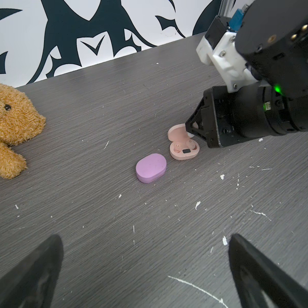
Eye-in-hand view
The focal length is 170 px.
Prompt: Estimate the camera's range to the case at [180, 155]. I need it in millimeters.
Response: 340 millimeters.

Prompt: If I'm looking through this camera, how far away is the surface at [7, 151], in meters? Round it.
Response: 0.31 meters.

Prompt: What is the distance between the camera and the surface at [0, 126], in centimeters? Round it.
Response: 31 centimeters.

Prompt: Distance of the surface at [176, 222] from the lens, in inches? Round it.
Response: 11 inches.

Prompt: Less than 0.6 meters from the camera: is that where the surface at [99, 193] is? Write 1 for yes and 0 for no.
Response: 1

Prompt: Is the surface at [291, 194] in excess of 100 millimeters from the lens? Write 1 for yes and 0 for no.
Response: 1

